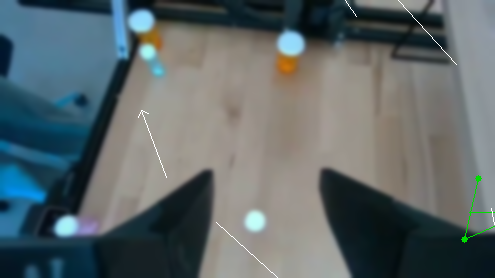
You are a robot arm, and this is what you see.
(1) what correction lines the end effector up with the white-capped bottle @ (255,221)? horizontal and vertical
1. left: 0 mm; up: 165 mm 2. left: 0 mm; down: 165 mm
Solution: 2
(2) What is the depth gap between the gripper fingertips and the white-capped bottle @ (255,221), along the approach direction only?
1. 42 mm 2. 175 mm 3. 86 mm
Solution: 2
